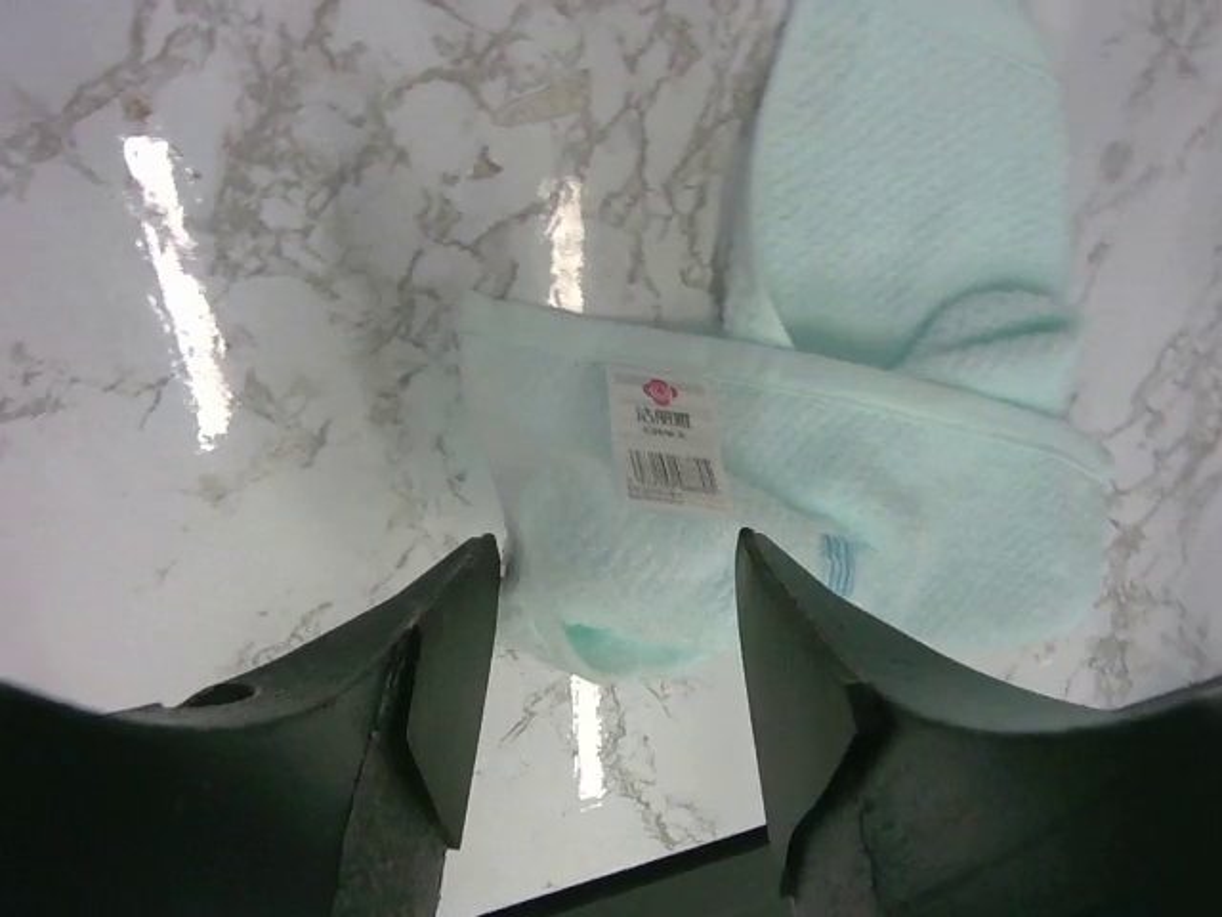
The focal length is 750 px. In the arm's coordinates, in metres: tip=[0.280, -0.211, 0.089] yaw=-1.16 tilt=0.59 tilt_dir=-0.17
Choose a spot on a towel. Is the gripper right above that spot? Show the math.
Towel: at (888, 373)
Where the gripper would land: (575, 500)
Offset right in the image ≈ 0.104 m
Offset up in the image ≈ 0.013 m
Image right, in the arm's axes = (cos(yaw), sin(yaw)) = (cos(-1.16), sin(-1.16)) = (0.399, -0.917)
Image up, in the arm's axes = (-sin(yaw), cos(yaw)) = (0.917, 0.399)
Move = offset right × image right + offset up × image up = 0.104 × (0.399, -0.917) + 0.013 × (0.917, 0.399) = (0.053, -0.090) m
Target = tip + move = (0.280, -0.211) + (0.053, -0.090) = (0.333, -0.301) m
Length of the move = √(0.053² + (-0.090)²) = 0.104 m
Lined up (within 0.02 m)? 0.104 ≥ 0.02, so no
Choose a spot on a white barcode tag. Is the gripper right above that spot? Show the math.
White barcode tag: at (663, 415)
Where the gripper would land: (575, 500)
Offset right in the image ≈ 0.032 m
Offset up in the image ≈ 0.009 m
Image right, in the arm's axes = (cos(yaw), sin(yaw)) = (cos(-1.16), sin(-1.16)) = (0.399, -0.917)
Image up, in the arm's axes = (-sin(yaw), cos(yaw)) = (0.917, 0.399)
Move = offset right × image right + offset up × image up = 0.032 × (0.399, -0.917) + 0.009 × (0.917, 0.399) = (0.021, -0.026) m
Target = tip + move = (0.280, -0.211) + (0.021, -0.026) = (0.301, -0.237) m
Length of the move = √(0.021² + (-0.026)²) = 0.033 m
Lined up (within 0.02 m)? 0.033 ≥ 0.02, so no
